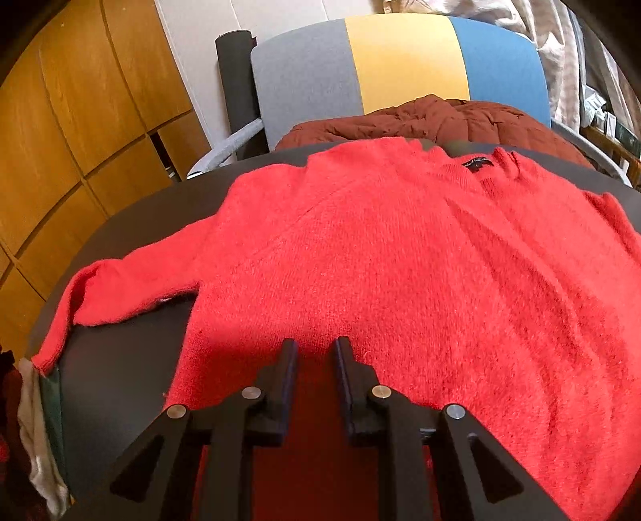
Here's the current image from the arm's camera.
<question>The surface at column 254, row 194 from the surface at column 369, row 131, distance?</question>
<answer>16.1 in.</answer>
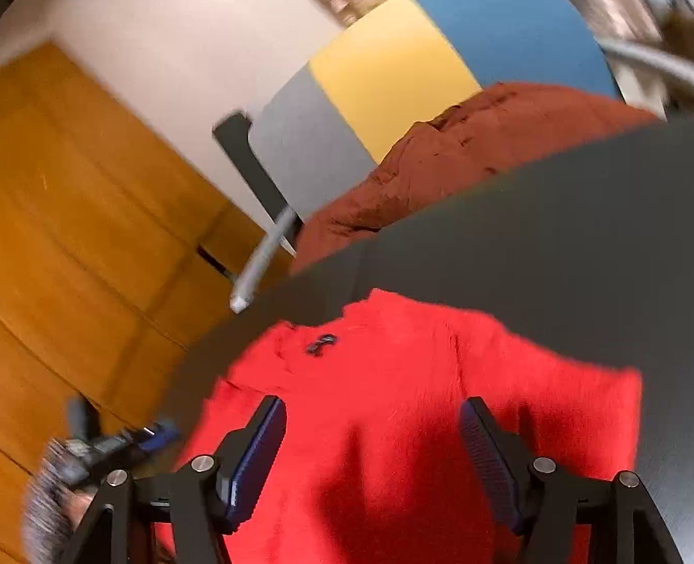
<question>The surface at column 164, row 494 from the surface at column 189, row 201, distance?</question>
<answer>61.3 in.</answer>
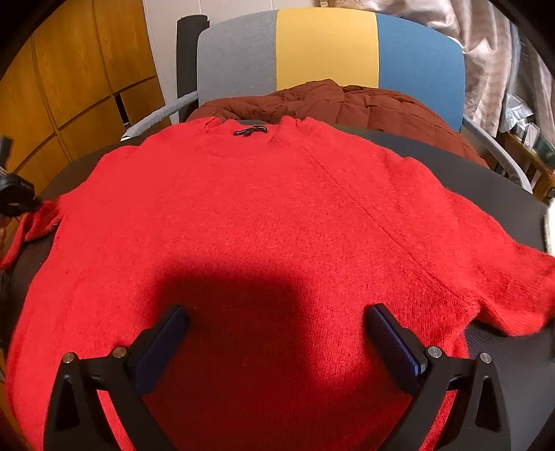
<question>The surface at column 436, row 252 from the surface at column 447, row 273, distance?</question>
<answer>0.7 in.</answer>
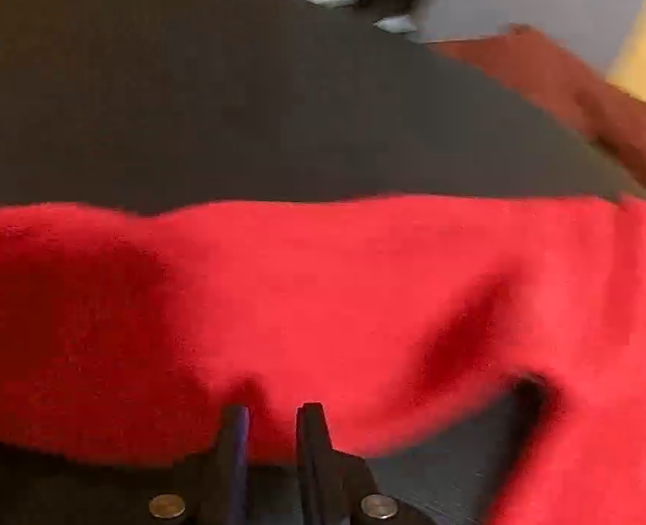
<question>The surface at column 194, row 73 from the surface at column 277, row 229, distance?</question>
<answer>5.7 in.</answer>
